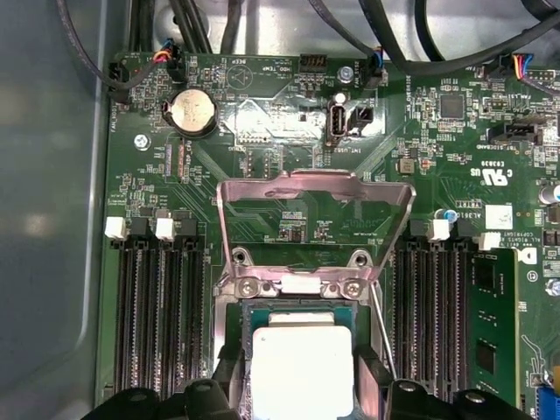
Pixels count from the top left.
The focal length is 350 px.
Estimate, in the real 3D scene, the distance from pixel <405, 63> to the cpu at <301, 362>. In inches, please. Reply in plain English.
=> About 5.3 inches, straight-line.
Give me the depth of the cpu at <301, 362>. In inches, please. Reply in plain English.
=> The cpu at <301, 362> sits about 5.6 inches away.
Checking: how far is pixel <66, 381> from my camera right now? In inches, please. Reply in plain English.
=> Somewhere near 5.4 inches.
depth from camera for pixel <390, 75>
In inches, please. Reply in plain English.
=> Its depth is about 6.5 inches.
Pixel <510, 22> and pixel <97, 240>: which is further from the camera? Reply in plain English.
=> Pixel <510, 22>, it's more distant.
For this image, determine the depth of pixel <305, 232>. In inches, please. Reply in plain English.
=> 6.3 inches or so.
What's the camera depth reading for pixel <405, 63>? In inches, please. Reply in plain English.
=> It's roughly 5.8 inches from the lens.
Distance between pixel <390, 75> and pixel <97, 240> please
In inches, please. Reply in plain English.
=> Looks like 6.2 inches.
